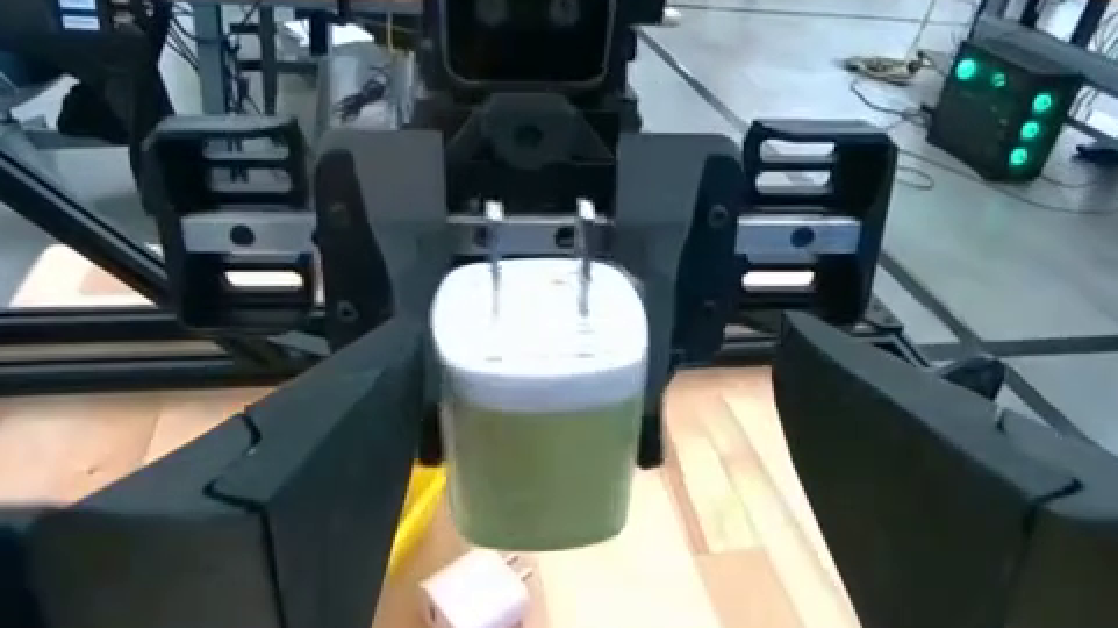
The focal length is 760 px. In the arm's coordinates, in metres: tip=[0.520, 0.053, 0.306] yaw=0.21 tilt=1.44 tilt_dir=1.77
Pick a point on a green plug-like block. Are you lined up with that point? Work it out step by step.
Green plug-like block: at (535, 398)
Spot straight below the gripper: (609, 348)
Error right in the image ≈ -0.010 m
Error up in the image ≈ -0.013 m
Image right, in the arm's axes = (cos(yaw), sin(yaw)) = (cos(0.21), sin(0.21)) = (0.978, 0.208)
Image up, in the arm's axes = (-sin(yaw), cos(yaw)) = (-0.208, 0.978)
Move = error right × image right + error up × image up = -0.010 × (0.978, 0.208) + (-0.013) × (-0.208, 0.978) = (-0.007, -0.015) m
Goal = tip + move = (0.520, 0.053) + (-0.007, -0.015) = (0.513, 0.038) m
Length of the move = √((-0.007)² + (-0.015)²) = 0.017 m
Lined up (within 0.02 m)? 0.017 < 0.02, so yes
